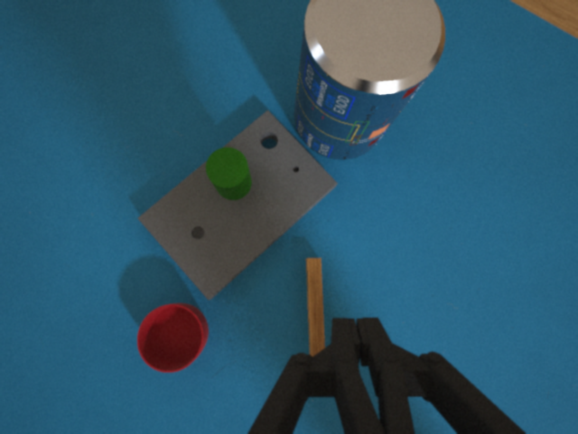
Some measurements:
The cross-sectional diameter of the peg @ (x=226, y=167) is 3 centimetres.
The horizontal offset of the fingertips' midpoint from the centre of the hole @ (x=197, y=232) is 10 centimetres.
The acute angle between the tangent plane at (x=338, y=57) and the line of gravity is 90 deg.
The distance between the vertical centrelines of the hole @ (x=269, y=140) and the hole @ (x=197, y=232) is 9 centimetres.
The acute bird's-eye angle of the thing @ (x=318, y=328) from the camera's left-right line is 88 deg.
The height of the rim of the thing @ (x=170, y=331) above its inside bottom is 2 centimetres.
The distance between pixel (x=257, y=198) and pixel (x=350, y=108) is 10 centimetres.
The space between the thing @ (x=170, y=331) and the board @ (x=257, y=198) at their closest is 1 centimetre.
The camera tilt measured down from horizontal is 80 deg.
